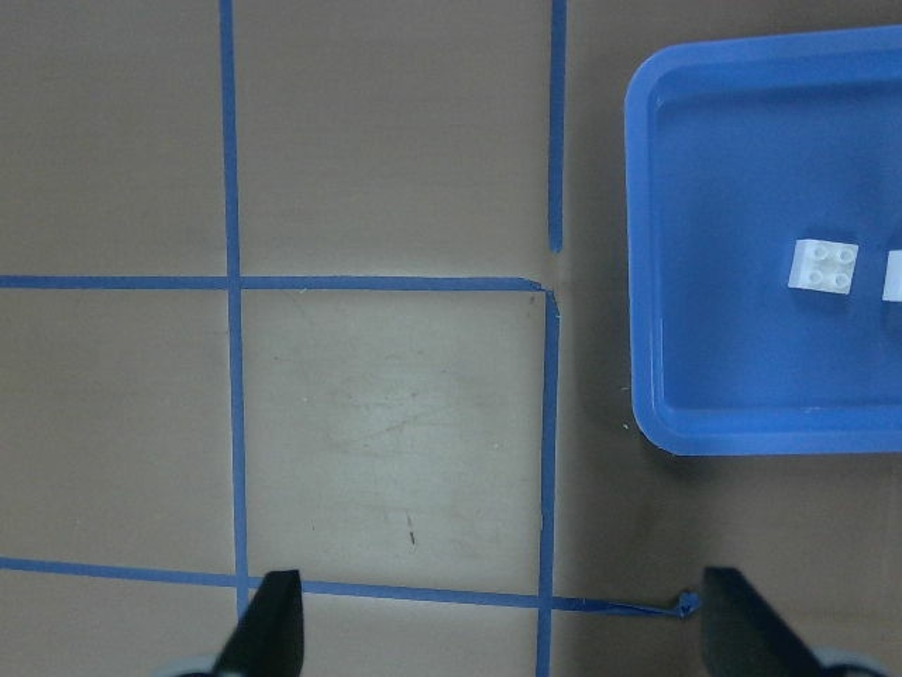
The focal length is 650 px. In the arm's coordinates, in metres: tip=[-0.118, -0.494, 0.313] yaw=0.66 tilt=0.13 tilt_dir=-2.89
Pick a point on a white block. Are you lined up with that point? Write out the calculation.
White block: pixel (822, 264)
Where the gripper would land: (527, 391)
Offset right in the picture: about 0.193 m
Offset up in the picture: about 0.086 m
Picture right, in the arm's axes = (cos(yaw), sin(yaw)) = (cos(0.66), sin(0.66)) = (0.790, 0.613)
Picture up, in the arm's axes = (-sin(yaw), cos(yaw)) = (-0.613, 0.790)
Move = offset right * picture right + offset up * picture up = 0.193 * (0.790, 0.613) + 0.086 * (-0.613, 0.790) = (0.100, 0.186) m
New position = tip + move = (-0.118, -0.494) + (0.100, 0.186) = (-0.018, -0.308) m
Distance to move = sqrt(0.100^2 + 0.186^2) = 0.211 m
Lined up (within 0.02 m)? 0.211 >= 0.02, so no
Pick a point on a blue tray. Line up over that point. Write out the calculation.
Blue tray: pixel (765, 140)
Where the gripper would land: (527, 391)
Offset right in the picture: about 0.162 m
Offset up in the picture: about 0.170 m
Picture right, in the arm's axes = (cos(yaw), sin(yaw)) = (cos(0.66), sin(0.66)) = (0.790, 0.613)
Picture up, in the arm's axes = (-sin(yaw), cos(yaw)) = (-0.613, 0.790)
Move = offset right * picture right + offset up * picture up = 0.162 * (0.790, 0.613) + 0.170 * (-0.613, 0.790) = (0.024, 0.234) m
New position = tip + move = (-0.118, -0.494) + (0.024, 0.234) = (-0.094, -0.260) m
Distance to move = sqrt(0.024^2 + 0.234^2) = 0.235 m
Already lined up (within 0.02 m)? 0.235 >= 0.02, so no
